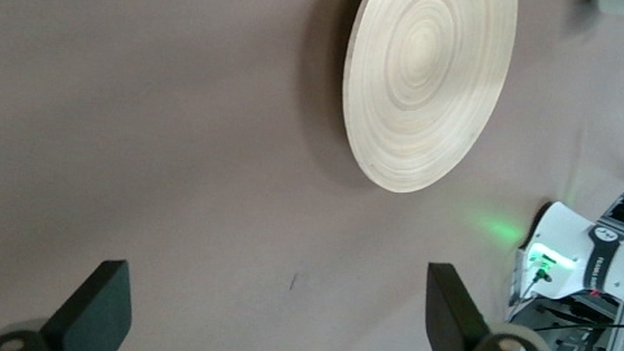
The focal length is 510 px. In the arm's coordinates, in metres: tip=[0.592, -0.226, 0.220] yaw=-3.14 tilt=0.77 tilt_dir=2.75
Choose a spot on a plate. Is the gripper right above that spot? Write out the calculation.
Plate: pixel (433, 52)
Spot straight below the gripper: (60, 112)
Offset right in the picture ≈ 0.380 m
Offset up in the picture ≈ -0.030 m (measured in the arm's xy plane; from this camera angle, the point appears above the landing spot)
Picture right, in the arm's axes = (cos(yaw), sin(yaw)) = (cos(-3.14), sin(-3.14)) = (-1.000, -0.002)
Picture up, in the arm's axes = (-sin(yaw), cos(yaw)) = (0.002, -1.000)
Move = offset right × picture right + offset up × picture up = 0.380 × (-1.000, -0.002) + (-0.030) × (0.002, -1.000) = (-0.380, 0.029) m
Goal = tip + move = (0.592, -0.226) + (-0.380, 0.029) = (0.212, -0.197) m
Length of the move = √((-0.380)² + 0.029²) = 0.381 m
Lined up (within 0.02 m)? 0.381 ≥ 0.02, so no
